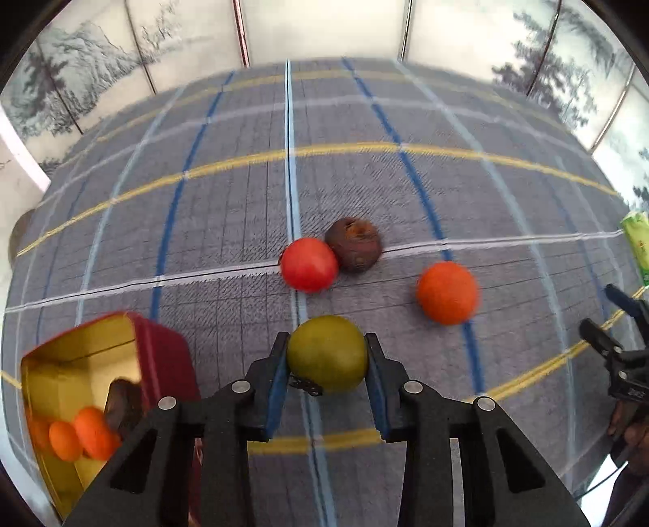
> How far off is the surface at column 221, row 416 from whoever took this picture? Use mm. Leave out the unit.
57
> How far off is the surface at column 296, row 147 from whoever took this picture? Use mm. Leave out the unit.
206
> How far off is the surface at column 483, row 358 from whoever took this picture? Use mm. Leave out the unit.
129
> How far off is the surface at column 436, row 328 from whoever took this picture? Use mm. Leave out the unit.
138
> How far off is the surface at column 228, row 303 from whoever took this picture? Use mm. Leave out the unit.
145
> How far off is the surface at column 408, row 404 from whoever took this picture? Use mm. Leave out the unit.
65
